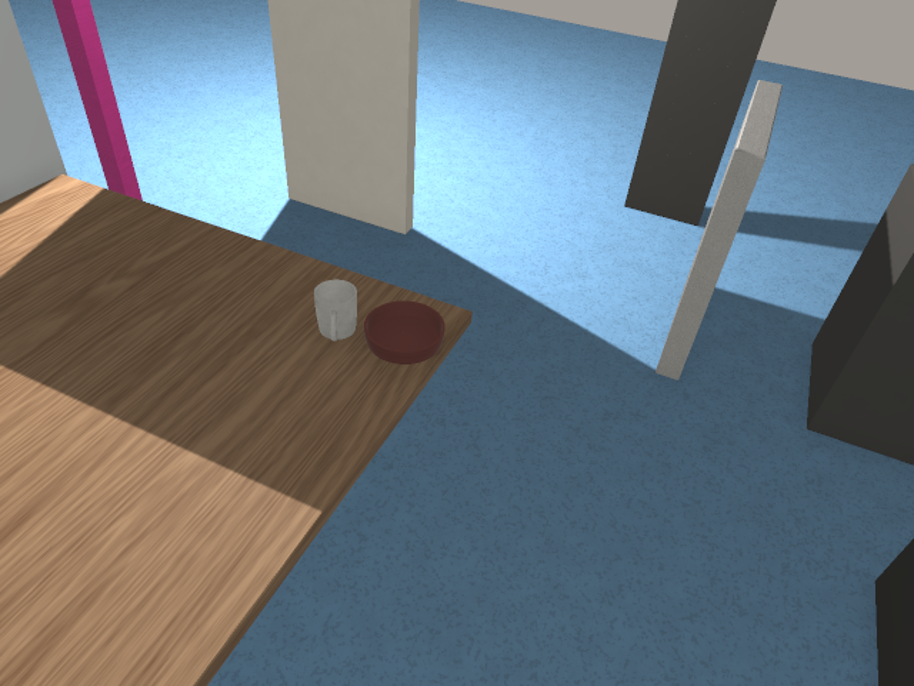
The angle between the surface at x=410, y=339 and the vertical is 90 degrees.
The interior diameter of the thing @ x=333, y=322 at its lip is 6.7 cm.
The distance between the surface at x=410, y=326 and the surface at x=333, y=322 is 15.9 cm.
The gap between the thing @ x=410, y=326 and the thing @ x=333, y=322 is 1.7 cm.
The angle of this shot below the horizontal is 41 degrees.
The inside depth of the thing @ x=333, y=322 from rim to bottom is 7.4 cm.
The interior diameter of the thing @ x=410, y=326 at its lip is 13.4 cm.
